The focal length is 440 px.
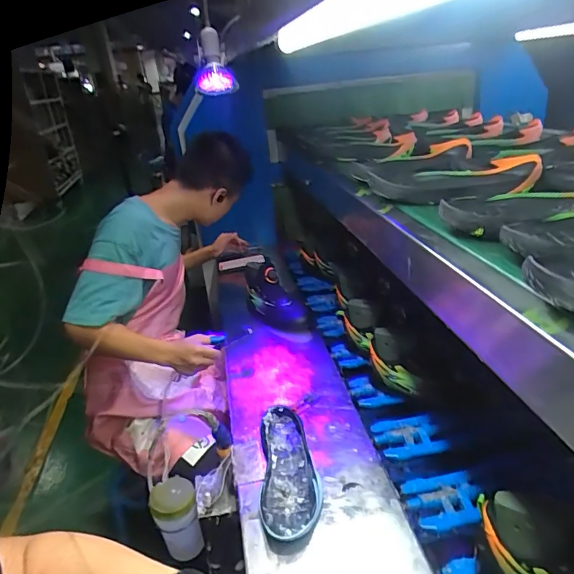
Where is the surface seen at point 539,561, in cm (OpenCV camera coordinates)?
(30.1, 32.7, 52.7)

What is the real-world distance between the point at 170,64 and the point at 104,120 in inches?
11.86

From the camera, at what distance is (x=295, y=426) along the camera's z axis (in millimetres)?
810

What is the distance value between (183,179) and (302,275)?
599mm

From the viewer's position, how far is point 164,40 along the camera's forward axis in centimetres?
89.9

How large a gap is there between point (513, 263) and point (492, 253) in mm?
37

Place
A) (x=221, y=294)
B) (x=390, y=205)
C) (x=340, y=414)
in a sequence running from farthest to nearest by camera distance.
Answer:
(x=221, y=294)
(x=340, y=414)
(x=390, y=205)

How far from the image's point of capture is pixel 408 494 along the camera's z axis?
0.733m

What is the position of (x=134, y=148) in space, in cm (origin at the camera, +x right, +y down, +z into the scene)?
(-39.8, -36.0, 115.3)

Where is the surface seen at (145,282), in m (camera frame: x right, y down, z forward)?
(-0.340, -0.011, 1.062)

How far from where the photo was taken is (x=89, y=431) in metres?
1.081

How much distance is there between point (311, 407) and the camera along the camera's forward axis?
2.946ft

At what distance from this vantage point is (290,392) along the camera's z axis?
0.939 metres

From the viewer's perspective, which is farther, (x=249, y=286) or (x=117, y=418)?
(x=249, y=286)

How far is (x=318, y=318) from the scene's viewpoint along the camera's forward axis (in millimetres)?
1283

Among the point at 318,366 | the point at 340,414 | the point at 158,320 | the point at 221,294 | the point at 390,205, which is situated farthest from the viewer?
the point at 221,294

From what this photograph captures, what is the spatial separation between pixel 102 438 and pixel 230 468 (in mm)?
454

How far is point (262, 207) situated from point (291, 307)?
0.704 metres

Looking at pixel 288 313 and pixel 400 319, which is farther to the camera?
pixel 288 313

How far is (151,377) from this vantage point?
1.081 meters

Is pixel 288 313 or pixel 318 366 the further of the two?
pixel 288 313

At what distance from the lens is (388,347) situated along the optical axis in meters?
0.929

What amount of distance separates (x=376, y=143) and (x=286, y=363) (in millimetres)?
660
